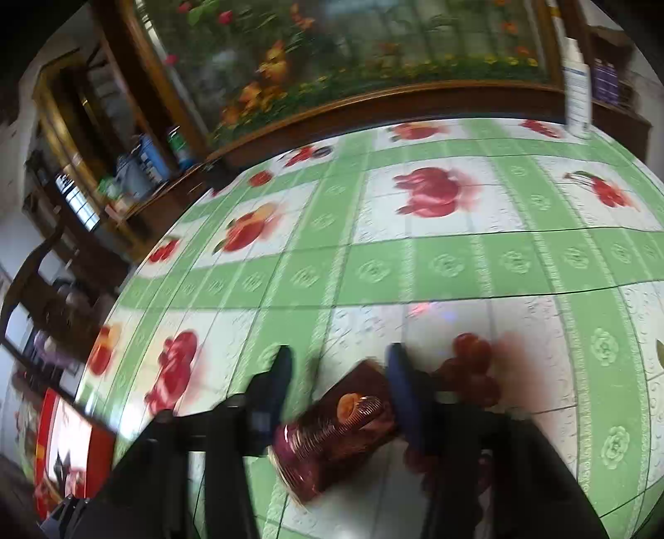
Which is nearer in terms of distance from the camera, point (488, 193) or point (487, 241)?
point (487, 241)

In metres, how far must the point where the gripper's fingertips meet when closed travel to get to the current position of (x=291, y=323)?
0.049

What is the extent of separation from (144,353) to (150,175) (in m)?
1.614

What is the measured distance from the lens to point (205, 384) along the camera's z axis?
0.154 meters

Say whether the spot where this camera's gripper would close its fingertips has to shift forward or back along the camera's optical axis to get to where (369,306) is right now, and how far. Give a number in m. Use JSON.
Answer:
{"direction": "forward", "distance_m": 0.024}

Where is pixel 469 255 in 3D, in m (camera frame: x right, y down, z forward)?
(0.086, -0.019, 0.151)

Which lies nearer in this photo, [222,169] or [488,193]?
[488,193]

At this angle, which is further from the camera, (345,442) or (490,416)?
(345,442)

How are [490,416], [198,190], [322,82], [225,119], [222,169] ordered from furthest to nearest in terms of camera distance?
[198,190] → [225,119] → [322,82] → [222,169] → [490,416]

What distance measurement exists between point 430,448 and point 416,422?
0.036ft

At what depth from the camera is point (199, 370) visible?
16.4cm

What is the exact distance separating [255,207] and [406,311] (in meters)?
0.255

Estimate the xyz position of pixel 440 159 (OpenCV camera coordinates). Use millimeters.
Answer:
(114, -140, 243)

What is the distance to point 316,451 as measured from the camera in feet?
0.307

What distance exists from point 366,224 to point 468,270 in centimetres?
9.5

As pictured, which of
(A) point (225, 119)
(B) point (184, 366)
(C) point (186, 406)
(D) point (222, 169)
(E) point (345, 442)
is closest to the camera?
(E) point (345, 442)

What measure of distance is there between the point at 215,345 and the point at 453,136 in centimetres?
36.8

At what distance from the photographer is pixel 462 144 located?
0.255 meters

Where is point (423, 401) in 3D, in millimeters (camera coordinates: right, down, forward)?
(29, 40, 77)

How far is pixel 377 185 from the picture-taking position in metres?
0.244

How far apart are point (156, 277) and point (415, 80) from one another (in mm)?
1097

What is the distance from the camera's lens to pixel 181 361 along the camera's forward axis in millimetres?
177

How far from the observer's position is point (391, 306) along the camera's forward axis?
148 mm

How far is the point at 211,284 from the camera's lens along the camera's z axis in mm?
231

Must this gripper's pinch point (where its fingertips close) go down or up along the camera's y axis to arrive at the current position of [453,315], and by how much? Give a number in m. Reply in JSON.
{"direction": "up", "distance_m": 0.020}

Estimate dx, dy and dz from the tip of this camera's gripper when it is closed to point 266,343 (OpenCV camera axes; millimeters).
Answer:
(-48, 2, 32)

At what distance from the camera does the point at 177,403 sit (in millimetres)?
150
